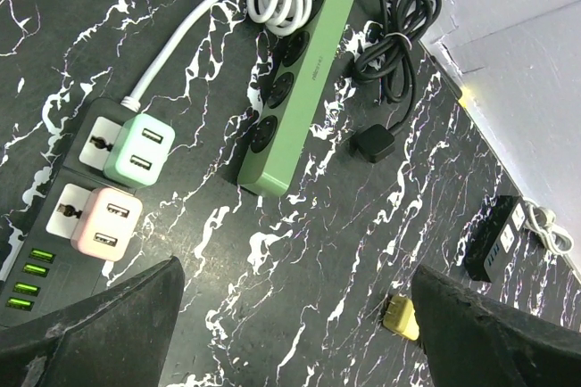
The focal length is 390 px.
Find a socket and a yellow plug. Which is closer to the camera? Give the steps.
Socket: pixel (279, 134), depth ≈ 32.3 cm
Yellow plug: pixel (400, 321), depth ≈ 45.6 cm
Depths: 32.3 < 45.6
Answer: socket
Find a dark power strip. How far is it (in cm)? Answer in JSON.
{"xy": [55, 276], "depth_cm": 24.3}
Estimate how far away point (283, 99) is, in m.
0.337
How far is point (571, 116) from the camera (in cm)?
53.5
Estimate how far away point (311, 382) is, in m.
0.411
